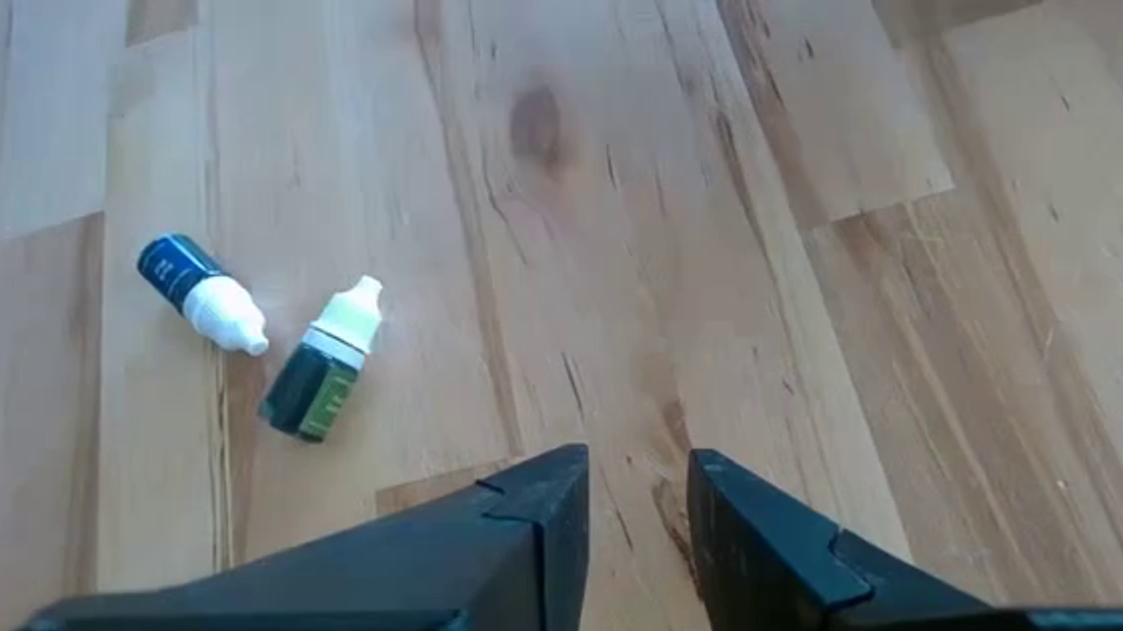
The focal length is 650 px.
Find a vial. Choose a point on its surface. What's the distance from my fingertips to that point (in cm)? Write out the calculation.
Where the fingertips would meet: at (646, 474), depth: about 10.9 cm
Vial: at (317, 379), depth: about 17.6 cm
Forward = object depth - fingertip depth = 17.6 - 10.9 = 6.7 cm
Right of the fingertips: about -8.3 cm
Down from the fingertips: about -1.4 cm
Straight-line distance = sqrt(forward^2 + right^2 + down^2) = sqrt(6.7^2 + (-8.3)^2 + (-1.4)^2) = 10.8 cm
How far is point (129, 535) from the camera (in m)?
0.191
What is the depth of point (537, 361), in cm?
18.5
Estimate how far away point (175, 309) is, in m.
0.210
